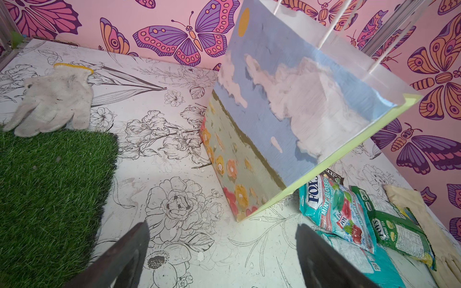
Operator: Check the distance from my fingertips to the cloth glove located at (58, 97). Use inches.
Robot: 17.2
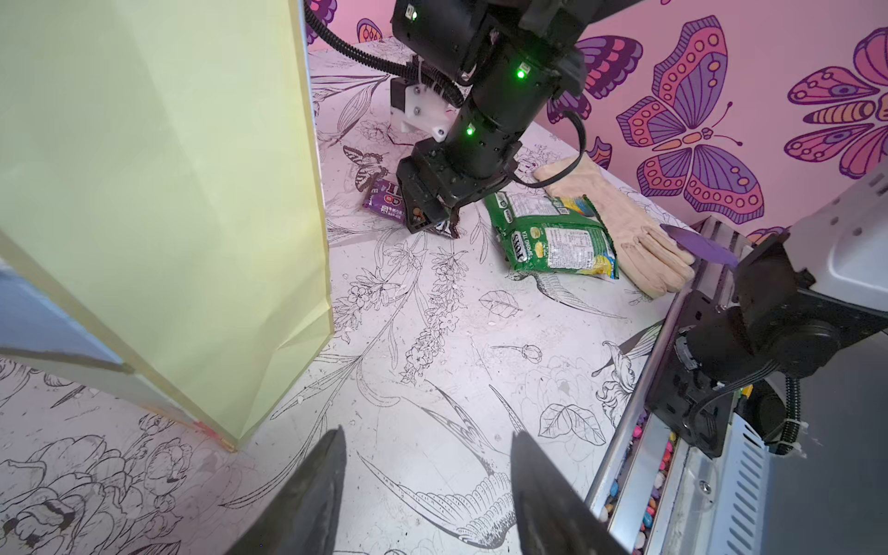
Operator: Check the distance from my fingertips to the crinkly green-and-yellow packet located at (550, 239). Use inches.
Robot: 12.9
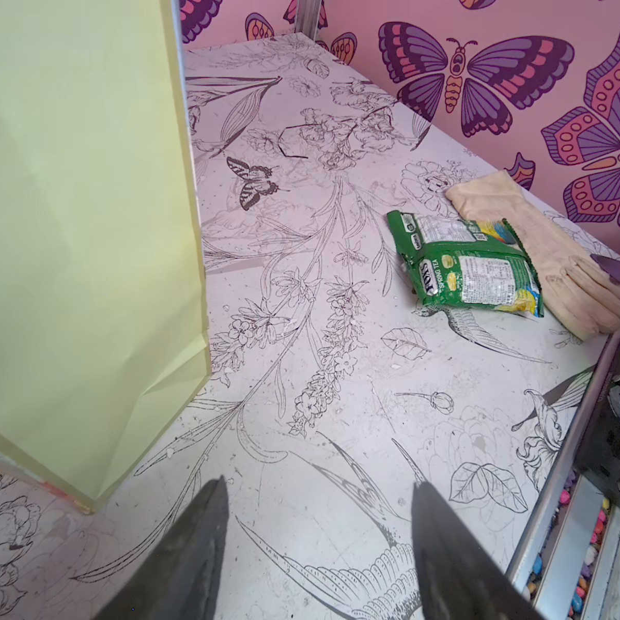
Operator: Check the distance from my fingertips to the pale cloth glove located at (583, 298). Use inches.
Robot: 17.6
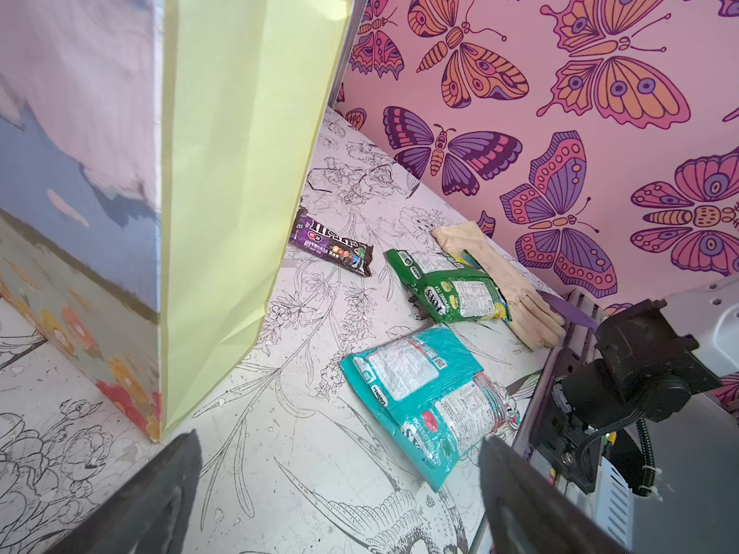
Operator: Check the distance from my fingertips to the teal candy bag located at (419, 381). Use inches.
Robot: 9.3
